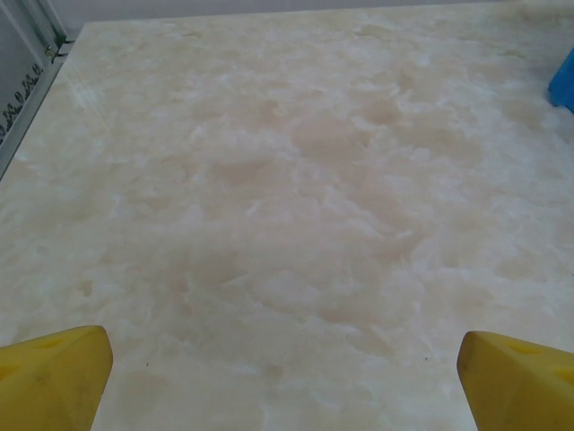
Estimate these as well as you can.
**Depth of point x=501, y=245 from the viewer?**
approx. 258 millimeters

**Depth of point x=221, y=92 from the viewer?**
approx. 368 millimeters

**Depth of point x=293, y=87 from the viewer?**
approx. 368 millimeters

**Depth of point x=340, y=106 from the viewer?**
approx. 349 millimeters

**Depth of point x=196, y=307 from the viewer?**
approx. 242 millimeters

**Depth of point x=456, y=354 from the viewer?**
approx. 218 millimeters

